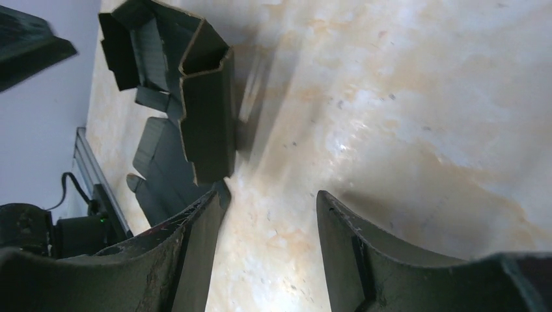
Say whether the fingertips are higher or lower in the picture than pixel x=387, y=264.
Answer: Higher
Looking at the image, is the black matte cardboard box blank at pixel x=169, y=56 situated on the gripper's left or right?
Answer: Left
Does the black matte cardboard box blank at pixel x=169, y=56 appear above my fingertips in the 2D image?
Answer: Yes
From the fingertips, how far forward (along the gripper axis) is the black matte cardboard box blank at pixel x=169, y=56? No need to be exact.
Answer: About 0.15 metres
